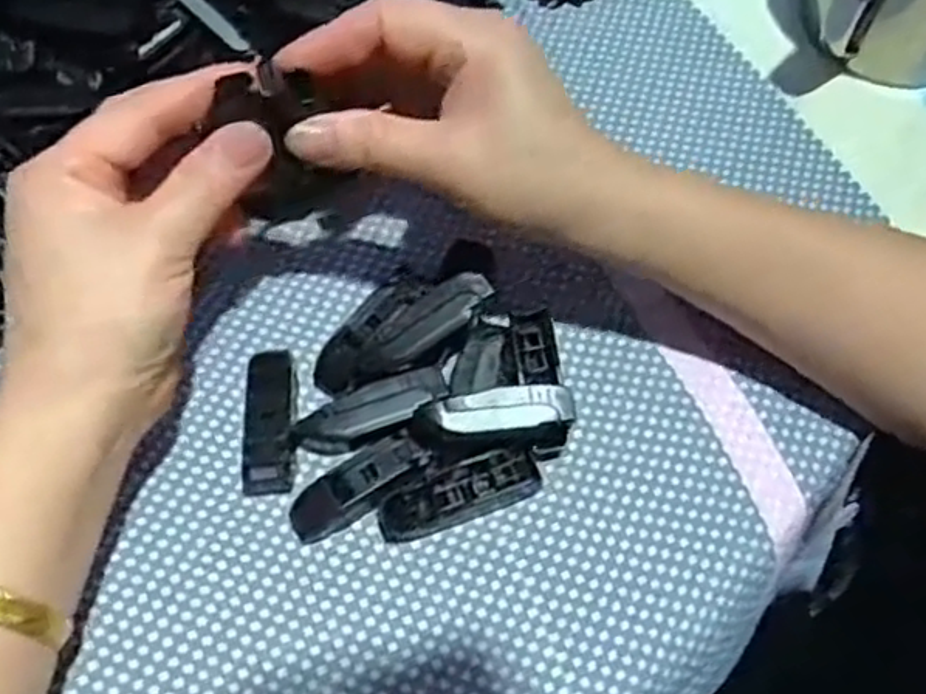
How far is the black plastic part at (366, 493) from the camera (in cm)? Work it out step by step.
Edges: (293, 532), (422, 446)
True size: about 5.5 cm
Apparent size = sqrt((422 - 293)^2 + (532 - 446)^2) = 155 px
Focal length: about 930 px
Distance = focal length * true size / apparent size = 930 * 5.5 / 155 = 33.0 cm
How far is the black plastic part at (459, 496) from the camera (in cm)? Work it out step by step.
Edges: (378, 524), (538, 464)
True size: about 6.1 cm
Apparent size = sqrt((538 - 378)^2 + (524 - 464)^2) = 171 px
Distance = focal length * true size / apparent size = 930 * 6.1 / 171 = 33.2 cm
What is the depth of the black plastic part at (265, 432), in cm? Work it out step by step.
Edges: (269, 350), (268, 495)
True size: about 5.3 cm
Apparent size = sqrt((269 - 268)^2 + (495 - 350)^2) = 145 px
Distance = focal length * true size / apparent size = 930 * 5.3 / 145 = 34.0 cm
